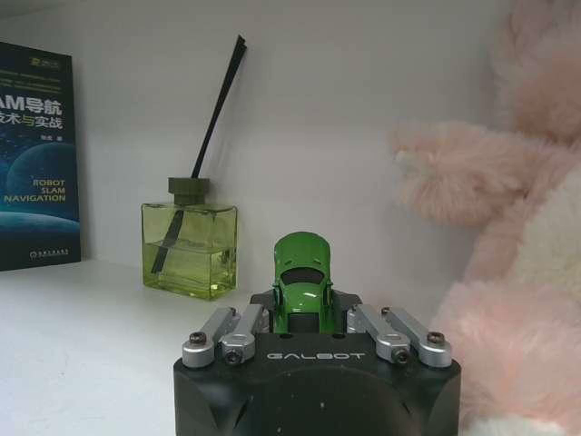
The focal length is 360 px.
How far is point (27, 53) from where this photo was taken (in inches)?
16.02

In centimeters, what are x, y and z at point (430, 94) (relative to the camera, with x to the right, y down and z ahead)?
(11.2, -9.8, 27.3)

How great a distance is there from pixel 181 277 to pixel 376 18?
290mm

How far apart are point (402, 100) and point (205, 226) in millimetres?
205

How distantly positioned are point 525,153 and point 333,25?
194 mm

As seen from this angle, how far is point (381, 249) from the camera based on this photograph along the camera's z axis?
1.012 feet

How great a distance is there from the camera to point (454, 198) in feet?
0.619

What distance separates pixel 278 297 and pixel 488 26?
0.787ft

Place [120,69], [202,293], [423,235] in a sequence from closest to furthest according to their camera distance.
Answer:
[423,235]
[202,293]
[120,69]

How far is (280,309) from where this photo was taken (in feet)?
0.708

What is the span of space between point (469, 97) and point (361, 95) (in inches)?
3.23

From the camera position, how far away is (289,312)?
0.681 feet

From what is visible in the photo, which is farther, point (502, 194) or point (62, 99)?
point (62, 99)

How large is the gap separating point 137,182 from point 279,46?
9.04 inches

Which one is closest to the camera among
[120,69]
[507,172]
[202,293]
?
[507,172]

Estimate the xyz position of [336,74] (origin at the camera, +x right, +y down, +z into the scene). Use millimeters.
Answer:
(43, -126, 304)

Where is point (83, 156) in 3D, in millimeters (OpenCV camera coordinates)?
(-263, -84, 460)

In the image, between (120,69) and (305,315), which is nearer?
(305,315)

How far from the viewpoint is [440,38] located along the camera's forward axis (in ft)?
0.873

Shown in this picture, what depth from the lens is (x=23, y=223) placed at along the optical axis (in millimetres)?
419

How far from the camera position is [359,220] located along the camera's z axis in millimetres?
314

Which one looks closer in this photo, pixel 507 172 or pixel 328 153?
pixel 507 172

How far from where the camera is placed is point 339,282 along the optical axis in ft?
1.075
